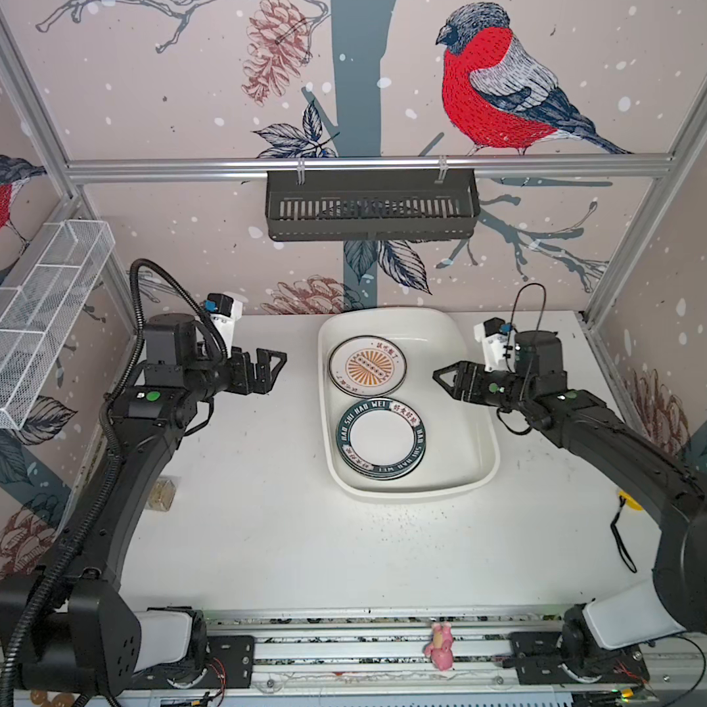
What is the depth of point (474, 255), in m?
1.147
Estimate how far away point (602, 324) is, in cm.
125.3
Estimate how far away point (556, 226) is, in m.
1.082
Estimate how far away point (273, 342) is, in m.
1.275
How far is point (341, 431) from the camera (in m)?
0.982
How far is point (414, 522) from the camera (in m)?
0.895
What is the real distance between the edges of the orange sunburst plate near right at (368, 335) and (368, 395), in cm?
15.9
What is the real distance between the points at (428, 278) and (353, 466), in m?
0.527
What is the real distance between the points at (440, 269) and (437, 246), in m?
0.061
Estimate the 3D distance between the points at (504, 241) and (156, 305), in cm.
88.2
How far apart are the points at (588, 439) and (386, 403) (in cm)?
48.0
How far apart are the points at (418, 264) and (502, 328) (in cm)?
42.0
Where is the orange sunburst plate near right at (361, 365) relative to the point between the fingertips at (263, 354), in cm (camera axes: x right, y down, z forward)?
17.7, 2.3, 31.5
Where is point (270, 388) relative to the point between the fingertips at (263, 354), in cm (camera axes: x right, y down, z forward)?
2.2, 5.3, -7.4
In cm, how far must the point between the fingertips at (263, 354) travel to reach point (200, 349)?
11.0
